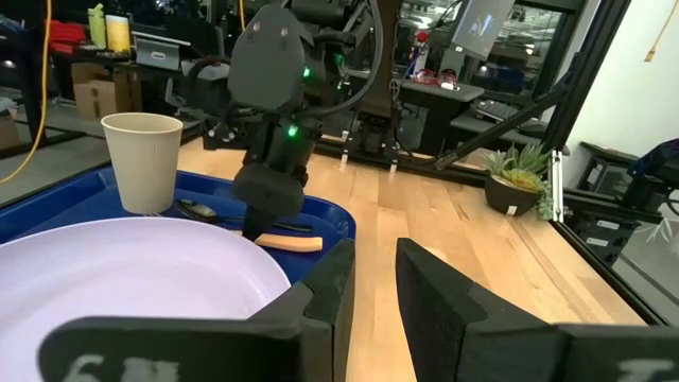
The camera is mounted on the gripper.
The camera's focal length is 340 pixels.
fingertips to the plate @ (133, 266), full move in tool frame pls
In cm, please. Roughly is fine. Just the number. Count right and down and forward as positive. Answer: (-21, +12, +19)
Are the gripper fingertips closer than 16 cm to the cup @ (142, 133)? (yes/no) Answer: no
Give the lateral move that would center the gripper on the spoon @ (196, 211). In cm, please. Roughly is fine. Just the number. Use signs: + is right. Answer: -19
